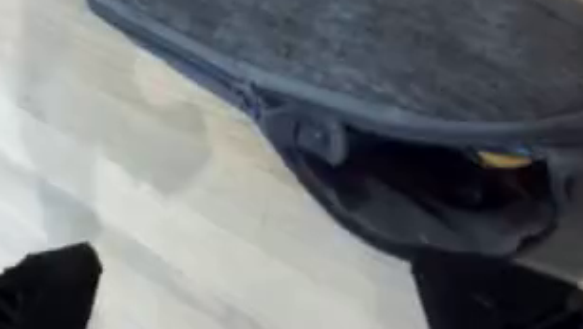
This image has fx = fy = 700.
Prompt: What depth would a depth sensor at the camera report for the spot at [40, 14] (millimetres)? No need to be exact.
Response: 483 millimetres

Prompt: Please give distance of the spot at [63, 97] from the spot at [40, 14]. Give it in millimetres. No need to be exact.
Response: 59 millimetres

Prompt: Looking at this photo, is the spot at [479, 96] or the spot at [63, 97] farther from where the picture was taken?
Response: the spot at [63, 97]

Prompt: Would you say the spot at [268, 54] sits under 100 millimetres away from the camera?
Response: no

